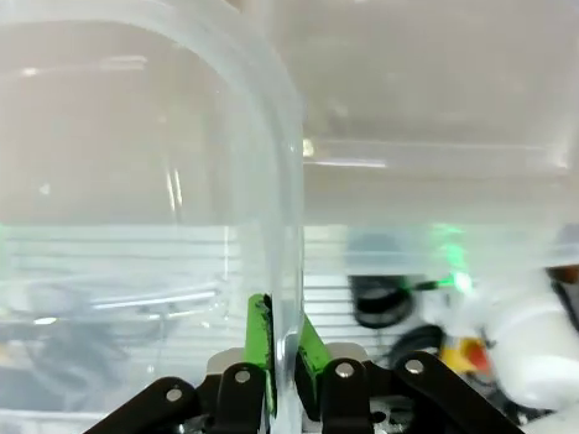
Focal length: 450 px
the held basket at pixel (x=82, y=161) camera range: 32.2 cm
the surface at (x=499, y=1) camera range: 27.9 cm
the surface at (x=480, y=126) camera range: 34.3 cm
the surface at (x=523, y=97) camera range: 32.7 cm
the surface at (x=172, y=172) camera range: 33.3 cm
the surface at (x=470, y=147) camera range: 35.5 cm
